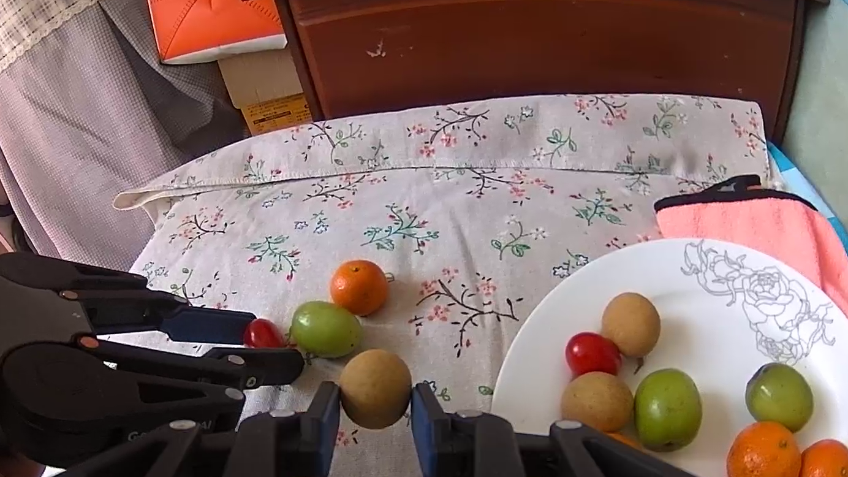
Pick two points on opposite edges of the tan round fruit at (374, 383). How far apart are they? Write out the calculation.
Physical size ~ 2.5 cm
Opposite edges: (369, 350), (383, 429)
Apparent size = sqrt((383 - 369)**2 + (429 - 350)**2) = 80 px
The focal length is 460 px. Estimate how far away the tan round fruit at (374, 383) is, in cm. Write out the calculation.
Depth = focal length * physical size / apparent size = 460 * 2.5 / 80 = 14.4 cm
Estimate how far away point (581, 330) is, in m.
0.20
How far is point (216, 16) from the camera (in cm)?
40.0
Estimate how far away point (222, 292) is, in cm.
28.7
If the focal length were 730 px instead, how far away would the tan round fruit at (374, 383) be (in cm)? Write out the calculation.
Depth = focal length * physical size / apparent size = 730 * 2.5 / 80 = 22.8 cm
